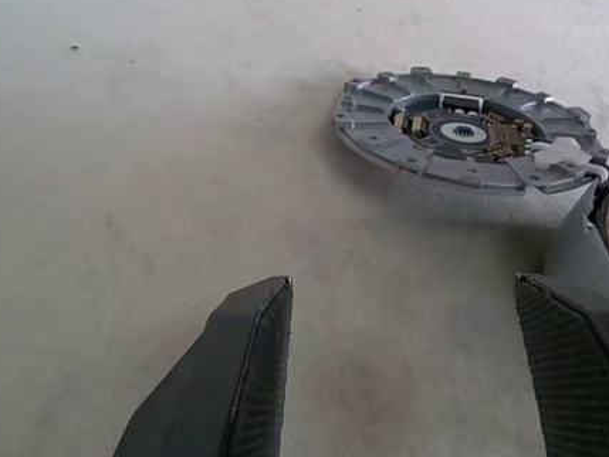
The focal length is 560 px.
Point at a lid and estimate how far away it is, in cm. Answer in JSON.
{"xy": [463, 131], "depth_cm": 18.5}
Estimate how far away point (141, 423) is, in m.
0.064
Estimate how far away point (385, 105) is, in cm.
18.8
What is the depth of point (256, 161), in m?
0.168
